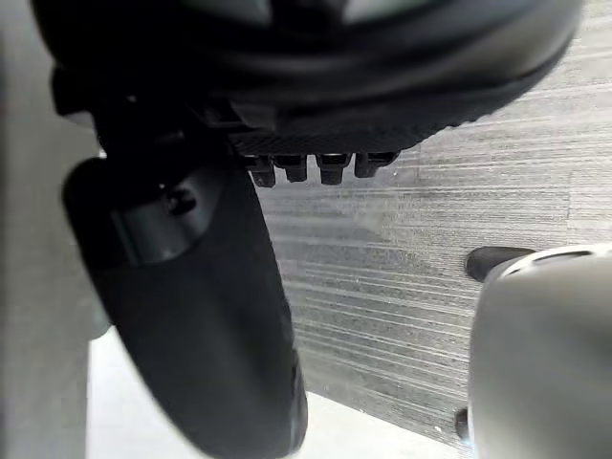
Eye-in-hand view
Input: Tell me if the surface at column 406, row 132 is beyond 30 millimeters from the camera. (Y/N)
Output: Y
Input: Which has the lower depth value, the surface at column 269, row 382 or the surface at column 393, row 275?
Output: the surface at column 269, row 382
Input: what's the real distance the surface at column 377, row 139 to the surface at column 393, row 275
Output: 589 millimeters
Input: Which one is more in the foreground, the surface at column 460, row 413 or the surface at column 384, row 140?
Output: the surface at column 384, row 140
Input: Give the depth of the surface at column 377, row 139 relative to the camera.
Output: 73 millimeters
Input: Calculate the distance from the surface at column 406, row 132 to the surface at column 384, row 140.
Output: 6 millimeters
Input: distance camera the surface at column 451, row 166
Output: 570 millimeters
